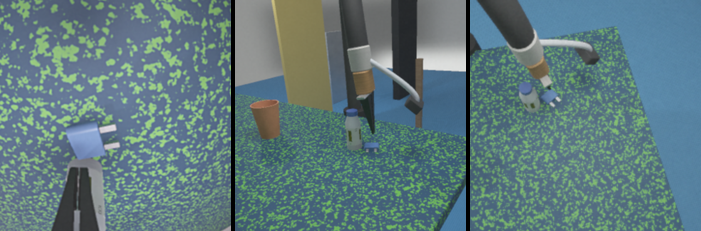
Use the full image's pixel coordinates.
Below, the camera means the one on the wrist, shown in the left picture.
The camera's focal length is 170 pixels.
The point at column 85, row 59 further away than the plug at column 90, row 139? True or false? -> false
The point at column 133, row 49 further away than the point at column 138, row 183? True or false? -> false
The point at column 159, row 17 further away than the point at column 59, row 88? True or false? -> false
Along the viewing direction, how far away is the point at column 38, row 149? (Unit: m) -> 0.164 metres
